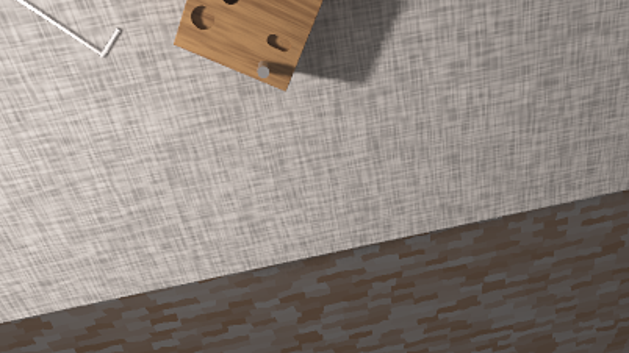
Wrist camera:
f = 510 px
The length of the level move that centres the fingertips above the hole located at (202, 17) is 2.4 inches.
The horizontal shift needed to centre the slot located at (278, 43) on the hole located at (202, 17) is 2.2 inches.
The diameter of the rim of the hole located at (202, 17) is 0.7 inches.
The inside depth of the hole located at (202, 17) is 0.3 inches.
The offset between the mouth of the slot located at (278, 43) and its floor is 0.3 inches.
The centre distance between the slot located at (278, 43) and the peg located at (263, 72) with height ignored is 0.8 inches.
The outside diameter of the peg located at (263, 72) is 0.3 inches.
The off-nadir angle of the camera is 25°.
